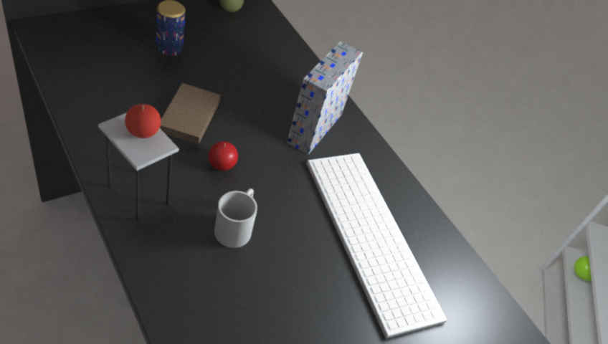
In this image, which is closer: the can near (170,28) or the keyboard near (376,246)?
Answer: The keyboard.
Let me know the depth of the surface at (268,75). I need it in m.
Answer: 1.53 m.
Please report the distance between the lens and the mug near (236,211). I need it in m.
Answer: 1.20 m.
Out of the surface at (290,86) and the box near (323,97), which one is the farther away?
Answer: The surface at (290,86).
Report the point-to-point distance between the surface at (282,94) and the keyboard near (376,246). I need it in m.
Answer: 0.48 m.
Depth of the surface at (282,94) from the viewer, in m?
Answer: 1.50 m.
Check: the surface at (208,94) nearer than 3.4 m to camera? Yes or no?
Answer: Yes.
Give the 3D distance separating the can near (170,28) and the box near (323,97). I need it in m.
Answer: 0.45 m.
